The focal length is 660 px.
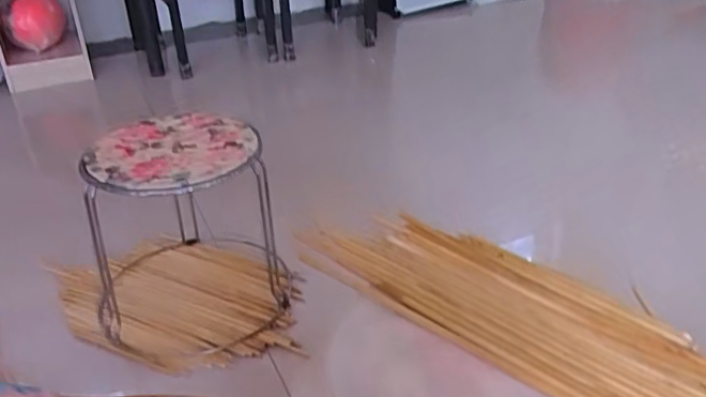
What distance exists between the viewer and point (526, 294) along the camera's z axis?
0.720 metres

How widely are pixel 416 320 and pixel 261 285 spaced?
2.096 feet

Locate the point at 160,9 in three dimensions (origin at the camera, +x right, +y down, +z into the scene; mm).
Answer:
(-760, -749, 2599)

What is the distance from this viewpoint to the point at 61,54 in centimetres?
239.7

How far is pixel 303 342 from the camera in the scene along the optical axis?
1143mm

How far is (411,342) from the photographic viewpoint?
2.227ft

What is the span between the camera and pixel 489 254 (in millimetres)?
796

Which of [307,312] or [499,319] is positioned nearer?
[499,319]

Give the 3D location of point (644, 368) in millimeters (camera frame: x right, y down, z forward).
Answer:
(279, 163, 624)

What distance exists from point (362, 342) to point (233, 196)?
0.694 meters

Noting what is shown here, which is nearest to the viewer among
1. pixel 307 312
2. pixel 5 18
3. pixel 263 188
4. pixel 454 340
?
pixel 454 340

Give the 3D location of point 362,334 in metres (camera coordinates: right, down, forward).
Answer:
(0.010, 0.151, 0.727)

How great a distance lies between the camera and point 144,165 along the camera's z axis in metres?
1.045

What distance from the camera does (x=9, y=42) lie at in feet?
7.260

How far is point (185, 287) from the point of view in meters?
1.301

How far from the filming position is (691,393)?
23.27 inches

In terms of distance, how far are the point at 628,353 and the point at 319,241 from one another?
381mm

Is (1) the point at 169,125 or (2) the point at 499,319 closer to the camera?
(2) the point at 499,319

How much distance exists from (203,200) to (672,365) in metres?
0.977

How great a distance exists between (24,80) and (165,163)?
1.740 m

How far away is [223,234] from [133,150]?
1.215 feet

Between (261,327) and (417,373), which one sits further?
(261,327)

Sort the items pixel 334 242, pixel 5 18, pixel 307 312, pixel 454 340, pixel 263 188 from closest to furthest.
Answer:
pixel 454 340
pixel 334 242
pixel 263 188
pixel 307 312
pixel 5 18
